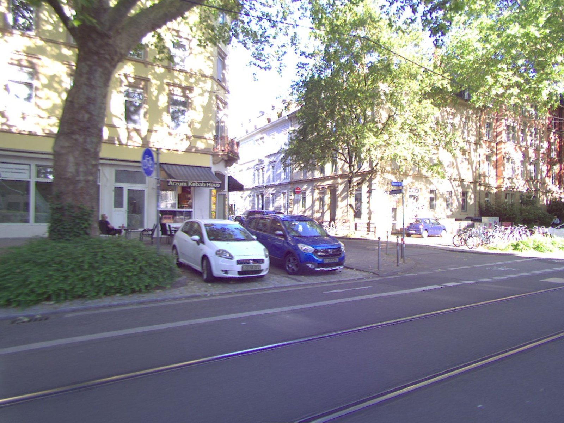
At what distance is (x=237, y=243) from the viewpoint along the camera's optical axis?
8.79 meters

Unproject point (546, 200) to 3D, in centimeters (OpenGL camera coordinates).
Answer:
(3321, 140, -4229)

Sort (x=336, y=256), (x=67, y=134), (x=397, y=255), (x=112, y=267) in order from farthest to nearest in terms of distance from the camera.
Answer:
1. (x=397, y=255)
2. (x=336, y=256)
3. (x=67, y=134)
4. (x=112, y=267)

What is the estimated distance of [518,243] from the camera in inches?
671

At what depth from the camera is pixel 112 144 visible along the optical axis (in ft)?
60.6

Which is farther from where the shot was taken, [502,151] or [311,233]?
[502,151]

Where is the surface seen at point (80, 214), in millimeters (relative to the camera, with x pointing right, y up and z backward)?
(-4665, -74, -8245)

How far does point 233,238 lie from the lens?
8.96 metres

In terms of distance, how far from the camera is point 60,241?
7.64 meters

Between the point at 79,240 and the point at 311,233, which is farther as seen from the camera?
the point at 311,233

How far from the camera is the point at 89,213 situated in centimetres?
840

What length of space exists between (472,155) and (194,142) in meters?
28.1

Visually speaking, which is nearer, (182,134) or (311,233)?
(311,233)

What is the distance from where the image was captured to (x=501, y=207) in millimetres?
32176

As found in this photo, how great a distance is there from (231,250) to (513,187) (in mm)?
39249

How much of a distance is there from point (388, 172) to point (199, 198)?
15953 millimetres

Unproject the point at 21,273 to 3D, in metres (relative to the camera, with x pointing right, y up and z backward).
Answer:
(-4.73, -1.09, -6.50)

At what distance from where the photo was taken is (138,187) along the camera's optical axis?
1917cm

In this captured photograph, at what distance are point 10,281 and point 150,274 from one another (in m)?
2.36

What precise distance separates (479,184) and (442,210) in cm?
649

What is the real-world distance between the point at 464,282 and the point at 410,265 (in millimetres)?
3801

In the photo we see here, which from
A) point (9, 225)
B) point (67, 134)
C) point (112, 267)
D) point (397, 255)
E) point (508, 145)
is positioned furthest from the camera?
point (508, 145)

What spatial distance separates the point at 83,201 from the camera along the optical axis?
27.1ft
